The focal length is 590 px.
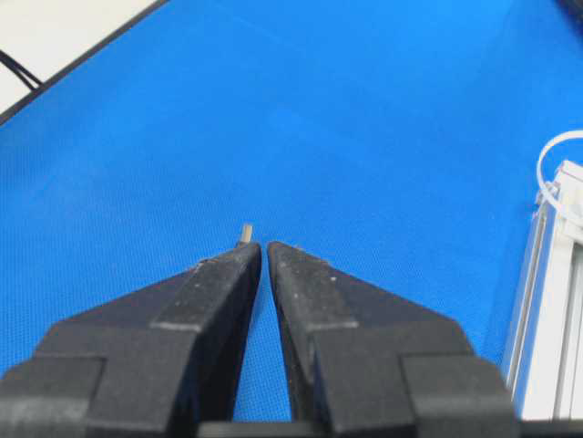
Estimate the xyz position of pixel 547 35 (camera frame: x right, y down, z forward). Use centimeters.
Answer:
(20.5, -15.1, 46.5)

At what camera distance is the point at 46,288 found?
0.837 ft

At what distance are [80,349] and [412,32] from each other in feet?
1.345

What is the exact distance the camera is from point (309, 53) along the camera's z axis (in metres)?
0.396

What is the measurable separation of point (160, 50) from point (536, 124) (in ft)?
0.808

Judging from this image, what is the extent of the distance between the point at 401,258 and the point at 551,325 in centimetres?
7.4

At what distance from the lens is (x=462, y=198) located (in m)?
0.328

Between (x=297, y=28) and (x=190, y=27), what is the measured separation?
74 mm

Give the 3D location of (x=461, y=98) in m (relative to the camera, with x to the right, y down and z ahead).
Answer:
(0.114, -0.085, 0.390)

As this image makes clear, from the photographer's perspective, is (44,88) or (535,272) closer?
(535,272)

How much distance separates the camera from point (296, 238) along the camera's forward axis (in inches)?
11.49

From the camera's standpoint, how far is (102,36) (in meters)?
0.380

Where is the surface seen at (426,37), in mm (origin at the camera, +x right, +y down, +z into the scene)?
(101, -138, 432)

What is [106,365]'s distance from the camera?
0.071m

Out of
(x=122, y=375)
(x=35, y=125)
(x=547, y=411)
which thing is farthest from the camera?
(x=35, y=125)

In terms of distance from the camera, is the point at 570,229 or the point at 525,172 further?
the point at 525,172

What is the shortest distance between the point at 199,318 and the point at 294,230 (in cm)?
21.1

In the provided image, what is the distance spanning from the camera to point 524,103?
39.8cm

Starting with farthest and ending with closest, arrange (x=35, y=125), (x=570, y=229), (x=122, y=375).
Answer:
1. (x=35, y=125)
2. (x=570, y=229)
3. (x=122, y=375)

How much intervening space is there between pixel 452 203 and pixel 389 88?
10.0 cm

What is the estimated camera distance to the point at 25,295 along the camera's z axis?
25.2 centimetres

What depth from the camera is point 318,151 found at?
0.335m

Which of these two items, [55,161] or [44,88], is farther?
[44,88]
